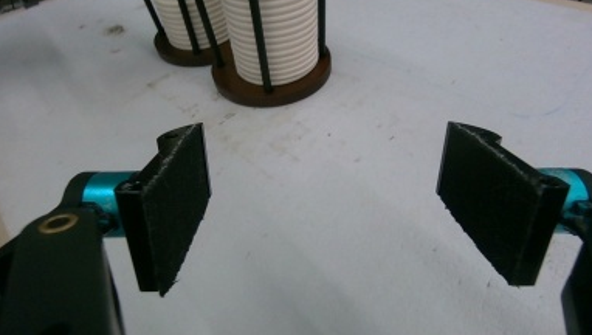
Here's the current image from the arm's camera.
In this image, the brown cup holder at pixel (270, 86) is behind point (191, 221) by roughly 17.1 cm.
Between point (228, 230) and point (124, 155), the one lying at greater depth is point (124, 155).
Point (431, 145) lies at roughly 23.1 cm from the camera.
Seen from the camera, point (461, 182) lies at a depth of 10.0 cm.
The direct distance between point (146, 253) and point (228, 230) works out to 12.8 cm.
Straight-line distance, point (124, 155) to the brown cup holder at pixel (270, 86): 12.2 cm.
